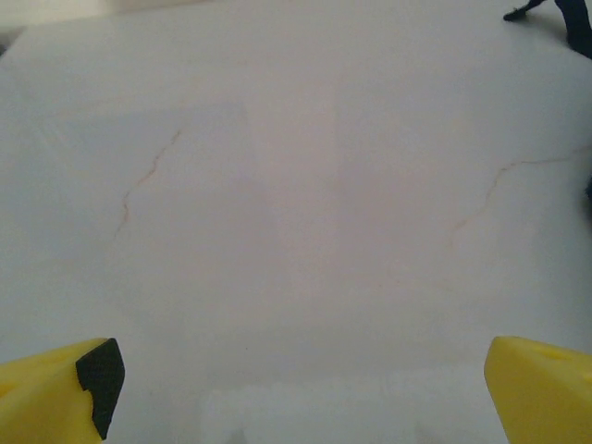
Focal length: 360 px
- Estimate the camera's range to the surface at column 112, row 19.
[A] 23.5 inches [B] 15.2 inches
- [B] 15.2 inches
- Which has the lower depth value, the surface at column 16, row 118 or the surface at column 455, row 272?
[A] the surface at column 16, row 118 [B] the surface at column 455, row 272
- [B] the surface at column 455, row 272
- Is the surface at column 473, row 55 at a shallower depth than the surface at column 94, row 241?
[A] No [B] Yes
- [A] No
- Compared with the surface at column 261, row 214, is the surface at column 261, row 331 closer to the camera?
[A] No [B] Yes
- [B] Yes
